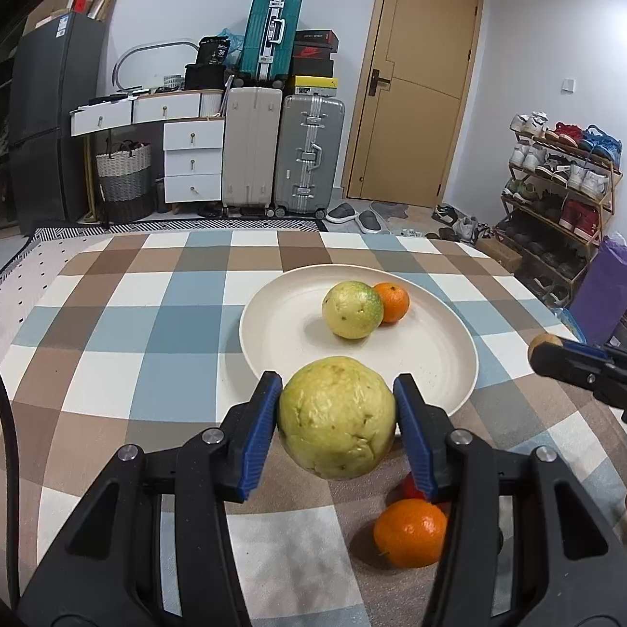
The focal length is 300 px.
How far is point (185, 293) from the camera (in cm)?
27.6
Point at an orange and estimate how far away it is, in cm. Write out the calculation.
Pixel: (394, 297)
Endpoints: (388, 283), (398, 319)
Apparent size = √((398 - 388)² + (319 - 283)²) = 37 px
Real size ≈ 3.5 cm
Distance from the camera = focal length × real size / apparent size = 300 × 3.5 / 37 = 28.4 cm
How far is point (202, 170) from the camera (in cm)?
141.3
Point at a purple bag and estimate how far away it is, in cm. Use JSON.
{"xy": [587, 307], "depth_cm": 102.3}
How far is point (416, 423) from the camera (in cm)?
8.7
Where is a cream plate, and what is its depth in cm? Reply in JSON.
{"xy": [285, 333], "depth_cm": 24.8}
